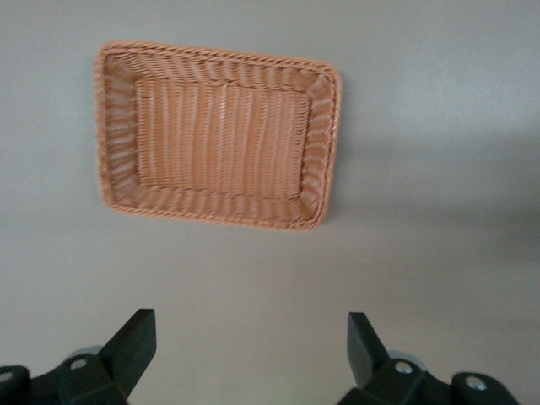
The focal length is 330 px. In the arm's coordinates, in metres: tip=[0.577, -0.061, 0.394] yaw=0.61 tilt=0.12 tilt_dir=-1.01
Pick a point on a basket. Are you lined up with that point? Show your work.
Basket: at (220, 137)
Going straight down, the gripper lands at: (267, 196)
Offset right in the picture ≈ -0.074 m
Offset up in the picture ≈ 0.098 m
Picture right, in the arm's axes = (cos(yaw), sin(yaw)) = (cos(0.61), sin(0.61)) = (0.820, 0.573)
Picture up, in the arm's axes = (-sin(yaw), cos(yaw)) = (-0.573, 0.820)
Move = offset right × picture right + offset up × picture up = -0.074 × (0.820, 0.573) + 0.098 × (-0.573, 0.820) = (-0.117, 0.038) m
New position = tip + move = (0.577, -0.061) + (-0.117, 0.038) = (0.460, -0.023) m
Distance to move = √((-0.117)² + 0.038²) = 0.123 m
Lined up (within 0.02 m)? 0.123 ≥ 0.02, so no
